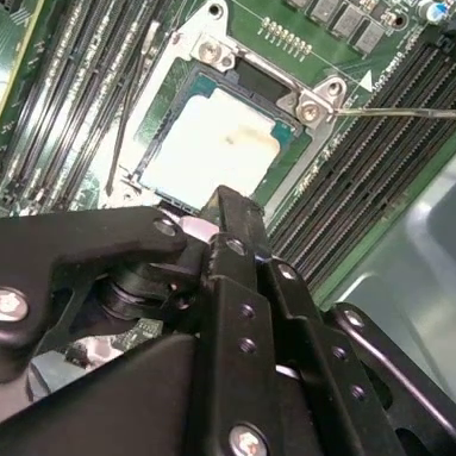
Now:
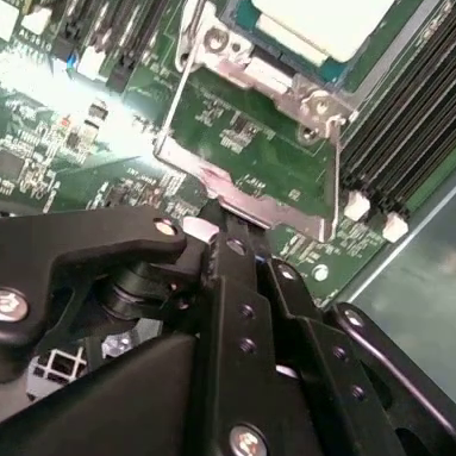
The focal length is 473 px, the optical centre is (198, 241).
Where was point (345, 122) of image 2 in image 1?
hidden
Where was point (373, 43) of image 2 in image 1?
[259, 194]
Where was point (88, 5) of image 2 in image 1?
[23, 173]
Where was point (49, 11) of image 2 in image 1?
out of view
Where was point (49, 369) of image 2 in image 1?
hidden
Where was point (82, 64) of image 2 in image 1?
hidden
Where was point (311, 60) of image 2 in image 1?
hidden
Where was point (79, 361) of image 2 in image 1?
hidden
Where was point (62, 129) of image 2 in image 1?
hidden
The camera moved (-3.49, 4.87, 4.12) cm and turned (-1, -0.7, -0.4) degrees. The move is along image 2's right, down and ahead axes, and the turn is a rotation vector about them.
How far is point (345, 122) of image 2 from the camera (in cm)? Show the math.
Same point in image 1: hidden, so can't triangulate
Estimated depth ≈ 18.8 cm
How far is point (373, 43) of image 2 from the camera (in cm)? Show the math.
Same point in image 1: (259, 194)
Lens distortion: small
Corrected for the turn = (259, 194) rotated by (1, 0.7, 0.4) degrees = (265, 186)
Shift in y = 186 - 43 = 143 px
Pixels from centre = 186 - 241 = -55 px
Depth = (focal length · move down - pixels from centre · move ahead) / shift = (473 · 4.87 - (-55) · 4.12) / 143 = (2303.51 - (-226.6)) / 143 = 2530.11 / 143 = 17.7 cm
